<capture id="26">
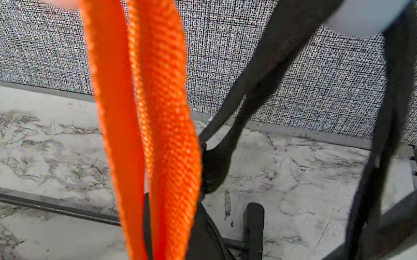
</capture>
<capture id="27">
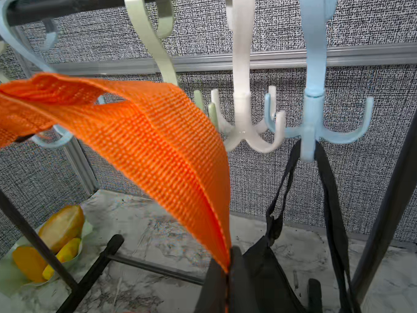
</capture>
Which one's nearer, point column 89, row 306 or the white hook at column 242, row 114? the white hook at column 242, row 114
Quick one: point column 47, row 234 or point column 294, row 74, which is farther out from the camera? point column 47, row 234
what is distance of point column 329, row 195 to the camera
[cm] about 15.1 cm
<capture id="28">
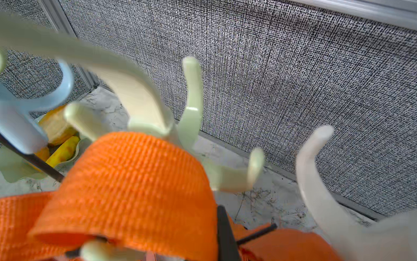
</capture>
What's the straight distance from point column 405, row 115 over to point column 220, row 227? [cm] about 45.4 cm
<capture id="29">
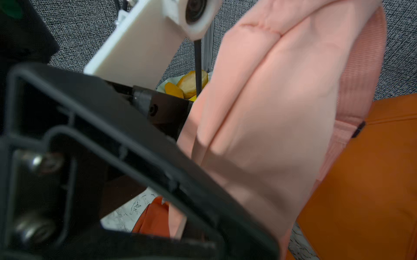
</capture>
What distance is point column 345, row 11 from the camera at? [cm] about 6.3 cm
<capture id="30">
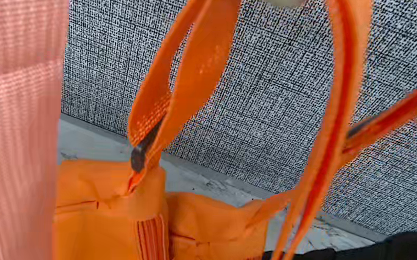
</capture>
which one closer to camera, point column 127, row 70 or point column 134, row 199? point column 134, row 199
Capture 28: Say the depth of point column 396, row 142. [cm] about 37.5 cm
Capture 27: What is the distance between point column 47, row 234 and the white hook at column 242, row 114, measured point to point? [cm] about 74.8 cm
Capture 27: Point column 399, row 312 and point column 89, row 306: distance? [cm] about 72.9 cm
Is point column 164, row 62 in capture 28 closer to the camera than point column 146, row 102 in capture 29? no
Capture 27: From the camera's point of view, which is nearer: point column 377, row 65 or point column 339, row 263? point column 339, row 263
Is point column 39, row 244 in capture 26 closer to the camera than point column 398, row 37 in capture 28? no
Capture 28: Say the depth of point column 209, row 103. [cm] about 57.5 cm
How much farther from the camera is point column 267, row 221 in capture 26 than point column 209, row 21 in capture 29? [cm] 45.6 cm
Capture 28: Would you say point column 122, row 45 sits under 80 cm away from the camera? yes
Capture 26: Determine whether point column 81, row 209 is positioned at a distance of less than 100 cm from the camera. yes
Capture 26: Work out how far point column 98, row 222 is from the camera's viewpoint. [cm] about 50.4 cm
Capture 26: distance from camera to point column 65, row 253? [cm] about 47.1 cm
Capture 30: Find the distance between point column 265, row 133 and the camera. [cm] about 59.0 cm
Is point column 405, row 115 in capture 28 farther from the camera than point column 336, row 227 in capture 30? no
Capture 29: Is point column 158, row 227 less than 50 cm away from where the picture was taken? yes
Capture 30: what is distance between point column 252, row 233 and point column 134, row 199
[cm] about 6.5 cm
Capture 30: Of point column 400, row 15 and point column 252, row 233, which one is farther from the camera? point column 400, row 15
